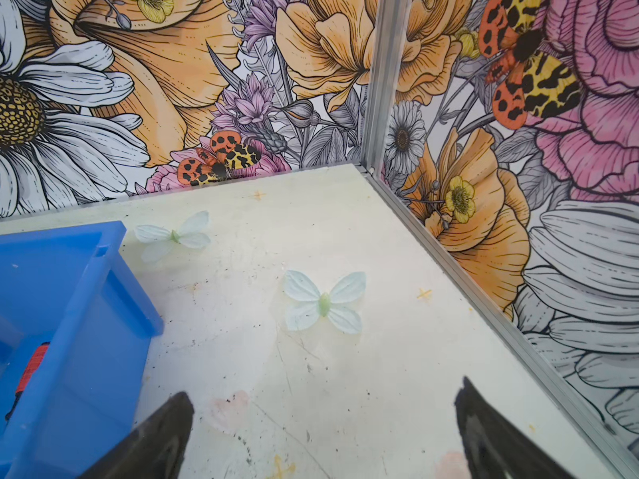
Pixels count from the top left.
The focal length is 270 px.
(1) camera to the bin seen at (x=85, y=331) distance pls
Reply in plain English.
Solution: Roughly 17.9 centimetres.
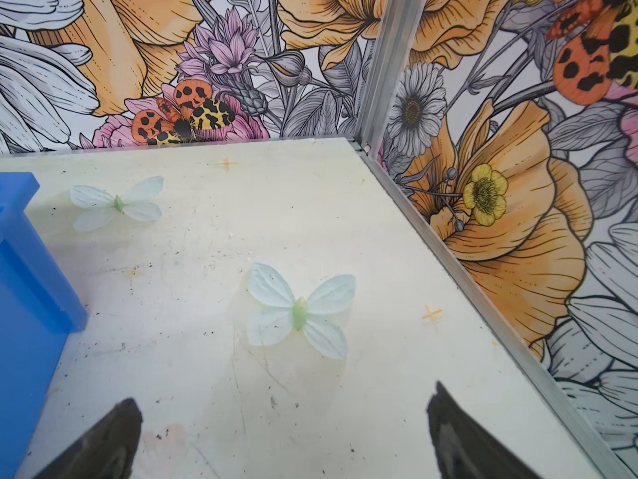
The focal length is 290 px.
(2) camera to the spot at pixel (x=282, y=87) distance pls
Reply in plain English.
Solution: Roughly 45.0 centimetres.
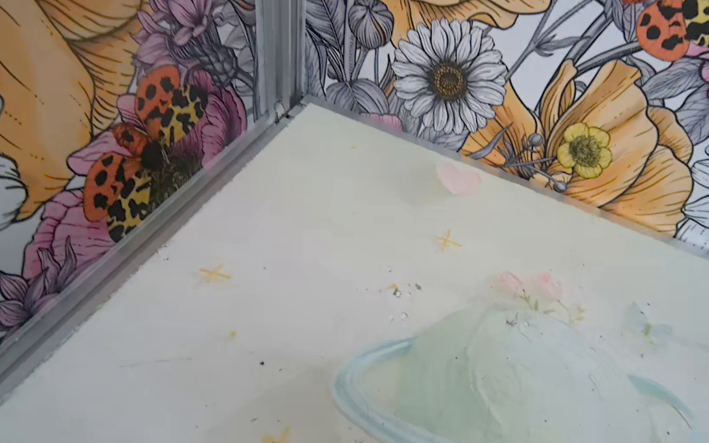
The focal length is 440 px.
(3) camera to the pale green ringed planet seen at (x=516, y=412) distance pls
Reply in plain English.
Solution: Roughly 28.6 centimetres.
